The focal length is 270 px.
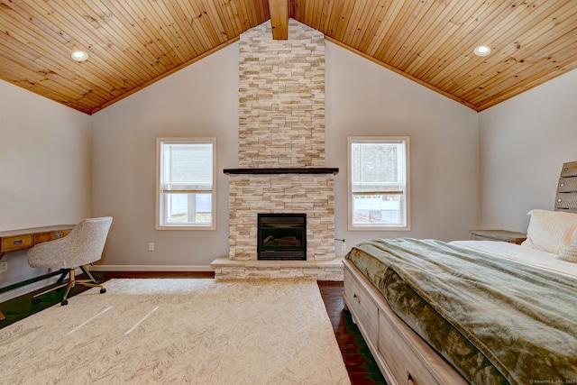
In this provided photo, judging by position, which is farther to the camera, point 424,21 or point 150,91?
point 150,91

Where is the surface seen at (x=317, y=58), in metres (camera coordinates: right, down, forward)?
(0.47, -2.16, 4.30)

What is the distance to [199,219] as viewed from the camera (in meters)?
4.43

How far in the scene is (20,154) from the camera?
3.30 meters

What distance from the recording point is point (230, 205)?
4.18 metres

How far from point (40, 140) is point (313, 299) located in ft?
13.4

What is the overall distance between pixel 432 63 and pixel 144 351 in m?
4.78

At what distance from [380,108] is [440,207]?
6.18 ft

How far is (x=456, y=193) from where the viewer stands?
4.35 meters

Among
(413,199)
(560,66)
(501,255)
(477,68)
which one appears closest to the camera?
(501,255)

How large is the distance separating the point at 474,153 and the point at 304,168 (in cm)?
284

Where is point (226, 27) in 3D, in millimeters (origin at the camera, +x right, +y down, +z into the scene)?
(-925, -2472, 4004)

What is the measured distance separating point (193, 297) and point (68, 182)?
2693 millimetres

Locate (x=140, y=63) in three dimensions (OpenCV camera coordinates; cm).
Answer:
(-214, -186, 385)

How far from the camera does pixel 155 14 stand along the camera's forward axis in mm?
3199

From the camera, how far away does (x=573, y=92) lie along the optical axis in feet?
9.58

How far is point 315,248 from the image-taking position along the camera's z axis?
411cm

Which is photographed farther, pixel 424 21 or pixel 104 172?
pixel 104 172

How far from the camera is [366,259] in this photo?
2.21 meters

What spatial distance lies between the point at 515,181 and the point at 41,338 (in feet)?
18.4

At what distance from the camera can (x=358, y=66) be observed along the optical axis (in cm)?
437

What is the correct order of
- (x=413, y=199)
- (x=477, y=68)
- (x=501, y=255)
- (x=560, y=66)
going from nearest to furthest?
1. (x=501, y=255)
2. (x=560, y=66)
3. (x=477, y=68)
4. (x=413, y=199)
